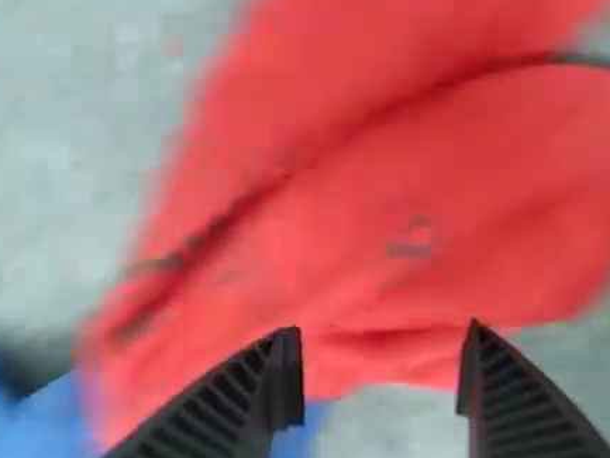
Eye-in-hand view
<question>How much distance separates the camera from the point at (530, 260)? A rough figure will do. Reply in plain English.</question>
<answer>Estimated at 9 inches.</answer>
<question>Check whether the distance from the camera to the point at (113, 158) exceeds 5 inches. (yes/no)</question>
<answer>Yes</answer>
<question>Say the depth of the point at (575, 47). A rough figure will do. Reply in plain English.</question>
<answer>I'd estimate 8 inches.</answer>
